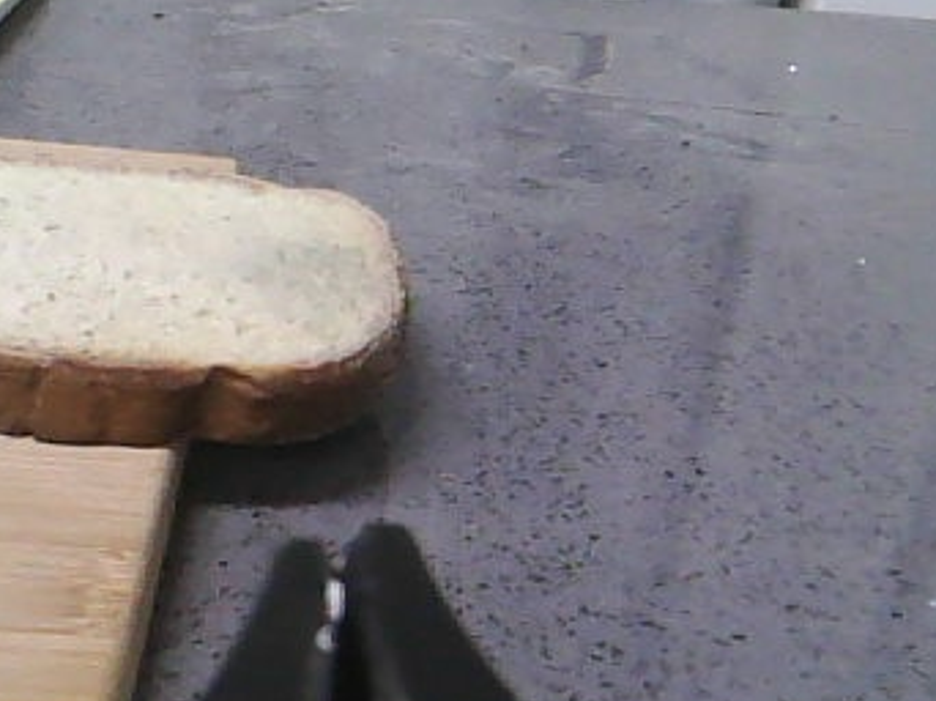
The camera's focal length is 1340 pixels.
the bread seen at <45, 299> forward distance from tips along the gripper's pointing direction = 16.5 cm.
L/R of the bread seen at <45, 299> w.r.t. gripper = Left.
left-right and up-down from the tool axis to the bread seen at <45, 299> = Left 6.4 cm, down 3.5 cm.
